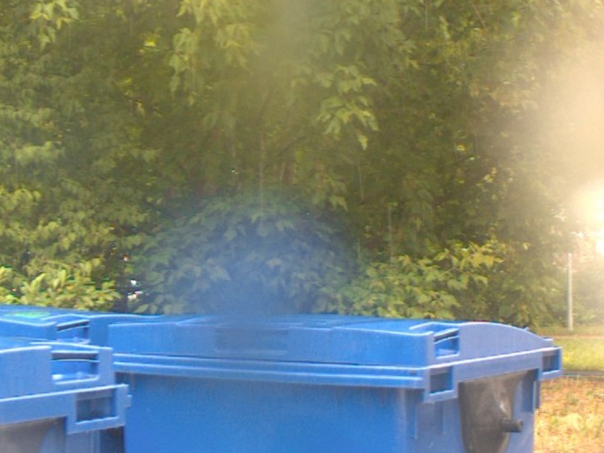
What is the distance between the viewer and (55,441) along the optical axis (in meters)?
3.13

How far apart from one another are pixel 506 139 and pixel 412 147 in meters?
0.79

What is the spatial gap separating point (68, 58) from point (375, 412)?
18.4ft

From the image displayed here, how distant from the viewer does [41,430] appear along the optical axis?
10.4ft

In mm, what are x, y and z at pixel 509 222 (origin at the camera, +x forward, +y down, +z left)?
(9674, -25, -1390)

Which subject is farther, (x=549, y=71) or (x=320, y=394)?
(x=549, y=71)

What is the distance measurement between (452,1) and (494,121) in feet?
4.97

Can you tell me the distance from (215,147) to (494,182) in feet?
6.69

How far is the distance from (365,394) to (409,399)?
139 millimetres

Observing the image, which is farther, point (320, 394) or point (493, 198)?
point (493, 198)

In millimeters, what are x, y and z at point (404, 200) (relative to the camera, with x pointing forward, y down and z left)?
(11168, -188, -792)

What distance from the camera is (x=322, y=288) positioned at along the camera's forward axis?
882 centimetres

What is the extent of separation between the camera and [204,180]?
31.6ft

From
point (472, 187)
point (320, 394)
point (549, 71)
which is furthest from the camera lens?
point (472, 187)

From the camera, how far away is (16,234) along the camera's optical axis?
8.12m

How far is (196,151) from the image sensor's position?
30.9ft

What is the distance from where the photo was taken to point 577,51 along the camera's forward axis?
9908 mm

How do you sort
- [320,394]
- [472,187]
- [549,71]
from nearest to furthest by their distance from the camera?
[320,394]
[549,71]
[472,187]

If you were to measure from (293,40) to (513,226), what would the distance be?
2536 millimetres

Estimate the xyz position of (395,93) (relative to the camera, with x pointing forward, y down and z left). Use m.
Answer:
(8.88, -0.78, -0.57)

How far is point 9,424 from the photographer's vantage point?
3.05 m

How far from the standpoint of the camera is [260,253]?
882 centimetres
